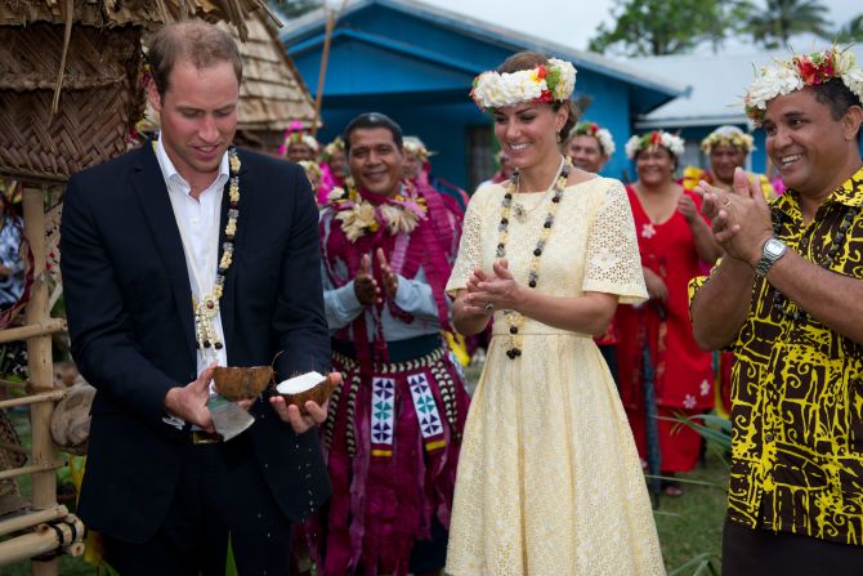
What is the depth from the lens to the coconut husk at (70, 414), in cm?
369.9
